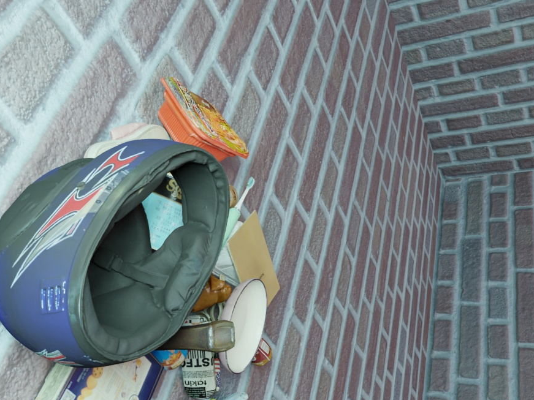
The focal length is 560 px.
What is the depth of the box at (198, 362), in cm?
110.1
